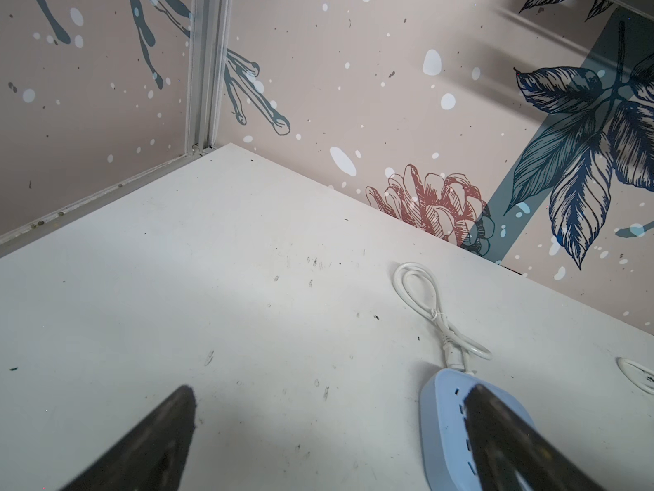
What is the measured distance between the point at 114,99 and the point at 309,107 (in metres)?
0.286

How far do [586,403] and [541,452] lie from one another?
401mm

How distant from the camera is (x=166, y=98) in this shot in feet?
1.449

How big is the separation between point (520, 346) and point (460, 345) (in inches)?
5.76

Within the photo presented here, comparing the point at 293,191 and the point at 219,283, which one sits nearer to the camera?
the point at 219,283

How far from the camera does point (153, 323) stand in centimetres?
23.1

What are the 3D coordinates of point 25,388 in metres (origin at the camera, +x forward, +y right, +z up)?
(0.175, -0.186, -0.082)

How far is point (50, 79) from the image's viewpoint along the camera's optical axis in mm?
281

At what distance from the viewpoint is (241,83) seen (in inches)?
19.57

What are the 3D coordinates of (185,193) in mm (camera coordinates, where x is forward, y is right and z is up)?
(370, -188, 65)

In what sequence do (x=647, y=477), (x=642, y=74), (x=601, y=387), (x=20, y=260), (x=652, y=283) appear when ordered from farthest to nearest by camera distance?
(x=652, y=283) → (x=642, y=74) → (x=601, y=387) → (x=647, y=477) → (x=20, y=260)

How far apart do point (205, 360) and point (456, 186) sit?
48.6cm

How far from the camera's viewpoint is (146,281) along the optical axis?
256 mm

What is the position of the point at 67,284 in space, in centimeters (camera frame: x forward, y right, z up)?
(23.0, -21.2, -3.0)

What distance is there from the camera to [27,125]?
278 millimetres

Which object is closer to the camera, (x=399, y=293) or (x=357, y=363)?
(x=357, y=363)

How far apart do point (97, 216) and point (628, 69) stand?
716mm

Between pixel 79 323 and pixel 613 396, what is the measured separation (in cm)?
59.1

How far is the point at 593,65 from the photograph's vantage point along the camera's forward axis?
0.399m

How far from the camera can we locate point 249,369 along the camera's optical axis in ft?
0.754

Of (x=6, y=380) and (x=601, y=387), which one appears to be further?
(x=601, y=387)

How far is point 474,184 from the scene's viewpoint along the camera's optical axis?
509 millimetres

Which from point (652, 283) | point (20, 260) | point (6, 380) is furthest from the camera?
point (652, 283)
